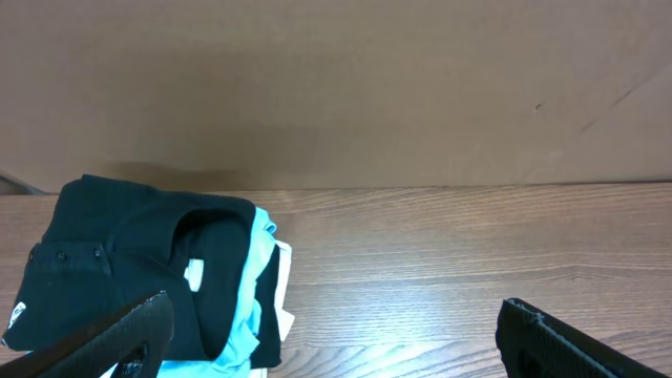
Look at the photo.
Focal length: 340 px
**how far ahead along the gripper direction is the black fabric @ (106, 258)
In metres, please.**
0.19 m

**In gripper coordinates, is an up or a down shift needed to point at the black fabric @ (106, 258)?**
down

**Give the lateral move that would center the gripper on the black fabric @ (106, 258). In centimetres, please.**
22 cm to the left

